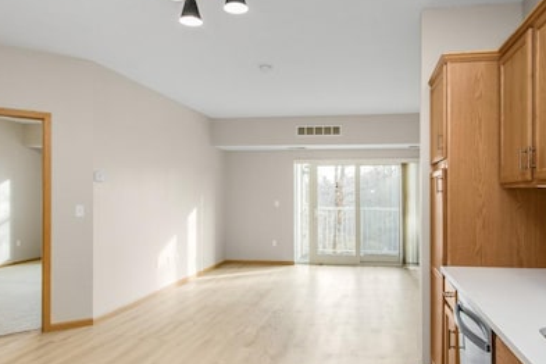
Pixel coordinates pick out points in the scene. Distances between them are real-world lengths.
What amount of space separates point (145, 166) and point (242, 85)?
1542mm

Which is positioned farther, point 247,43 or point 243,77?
point 243,77

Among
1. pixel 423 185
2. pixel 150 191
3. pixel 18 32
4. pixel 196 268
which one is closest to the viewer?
pixel 423 185

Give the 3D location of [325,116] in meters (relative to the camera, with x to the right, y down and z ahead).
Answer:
(0.89, -1.08, 6.79)

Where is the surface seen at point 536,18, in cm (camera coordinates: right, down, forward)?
(114, -70, 170)

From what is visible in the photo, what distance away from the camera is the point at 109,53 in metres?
4.12

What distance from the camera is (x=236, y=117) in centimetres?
714

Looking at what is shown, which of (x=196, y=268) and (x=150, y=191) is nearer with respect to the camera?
(x=150, y=191)

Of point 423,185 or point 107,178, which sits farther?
point 107,178

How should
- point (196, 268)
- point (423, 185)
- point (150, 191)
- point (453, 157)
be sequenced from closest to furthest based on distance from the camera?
point (453, 157)
point (423, 185)
point (150, 191)
point (196, 268)

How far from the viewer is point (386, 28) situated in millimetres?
3317

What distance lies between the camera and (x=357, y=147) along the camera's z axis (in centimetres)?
700

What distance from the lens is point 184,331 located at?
394cm

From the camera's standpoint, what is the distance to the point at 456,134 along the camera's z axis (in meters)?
2.27

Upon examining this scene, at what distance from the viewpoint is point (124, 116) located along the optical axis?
485 centimetres

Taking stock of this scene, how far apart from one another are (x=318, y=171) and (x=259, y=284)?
104 inches

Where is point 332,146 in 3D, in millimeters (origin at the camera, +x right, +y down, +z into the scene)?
(1037, -593, 6953)

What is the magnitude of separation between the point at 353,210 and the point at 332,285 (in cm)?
206

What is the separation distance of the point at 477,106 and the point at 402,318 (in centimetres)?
266

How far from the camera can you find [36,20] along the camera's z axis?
3.44 m

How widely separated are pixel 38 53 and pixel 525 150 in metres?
4.18

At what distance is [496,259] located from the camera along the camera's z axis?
218cm

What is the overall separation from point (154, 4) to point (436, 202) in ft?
7.84
